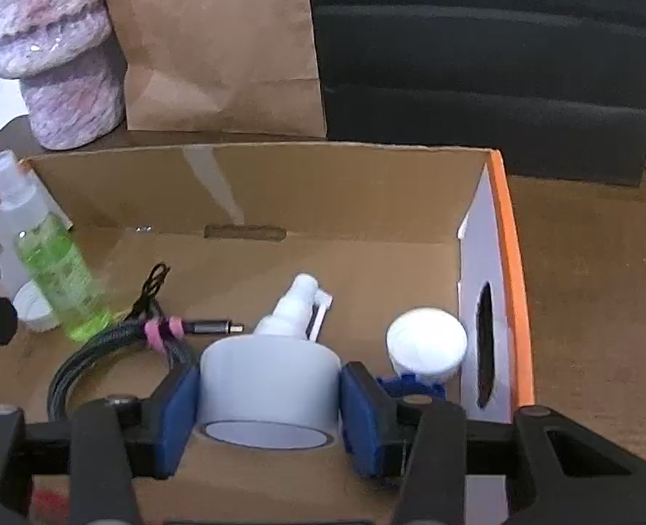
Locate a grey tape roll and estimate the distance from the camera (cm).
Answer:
(268, 389), 12.4 cm

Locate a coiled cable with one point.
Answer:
[116, 360]

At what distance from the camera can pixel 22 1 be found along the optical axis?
37.9 centimetres

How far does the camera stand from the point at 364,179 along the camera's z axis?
32.7cm

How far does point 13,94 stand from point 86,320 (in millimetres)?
485

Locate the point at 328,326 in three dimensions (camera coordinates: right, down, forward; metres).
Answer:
(0.003, 0.037, 0.307)

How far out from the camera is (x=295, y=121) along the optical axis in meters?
0.453

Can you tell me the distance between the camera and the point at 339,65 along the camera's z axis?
1.232 feet

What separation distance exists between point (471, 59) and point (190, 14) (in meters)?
0.239

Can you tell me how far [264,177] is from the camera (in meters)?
0.339

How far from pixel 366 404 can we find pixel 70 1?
0.459 m

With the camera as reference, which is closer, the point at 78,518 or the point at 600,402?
the point at 78,518

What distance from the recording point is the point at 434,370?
0.844 ft

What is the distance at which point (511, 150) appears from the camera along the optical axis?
0.381 metres

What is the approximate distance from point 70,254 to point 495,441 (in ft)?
0.833

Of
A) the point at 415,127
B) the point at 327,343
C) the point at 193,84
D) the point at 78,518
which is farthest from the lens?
the point at 193,84

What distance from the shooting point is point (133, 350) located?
0.306 metres

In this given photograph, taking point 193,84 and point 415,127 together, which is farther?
point 193,84

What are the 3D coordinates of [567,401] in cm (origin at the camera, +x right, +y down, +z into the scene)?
(12.8, 7.2, 25.5)
